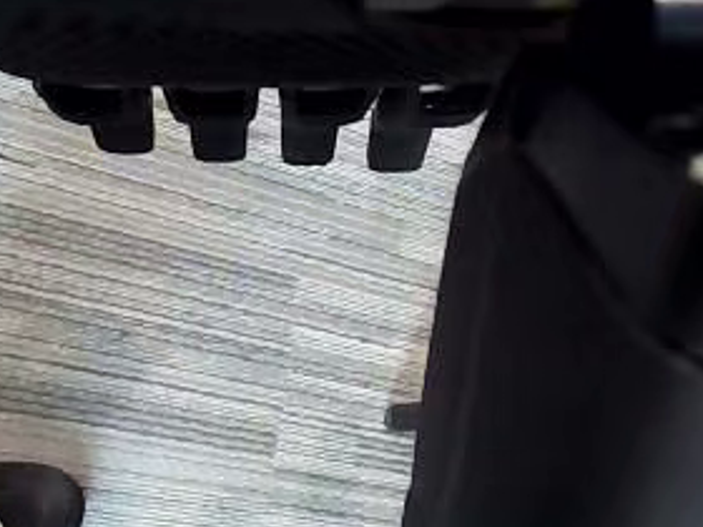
Which is farther out, pixel (337,272) or pixel (455,402)? Reply in plain English.
The farther one is pixel (337,272).
Give the depth of pixel (43,38) relative to the camera. Use centimeters. Round it. Reply in plain English.
Somewhere near 6 centimetres.
What distance is pixel (254,63) from the camera at? Use centimeters. Round it. Reply in plain English.
It's about 7 centimetres away.
Which of these is closer to the viewer: pixel (538,498) or pixel (415,262)? Reply in plain English.
Pixel (538,498) is closer to the camera.
What's the camera depth reading for pixel (701,28)? Use centimeters. Round it. Reply in plain English.
It's about 5 centimetres away.
What is the true 3D distance from pixel (701,28) to pixel (455,402)? Use centimeters. Round it. Reply in plain English.
Roughly 3 centimetres.
How far from pixel (415,262) is pixel (538,498)? Use centimeters. Round it. Reply in plain English.
roughly 63 centimetres
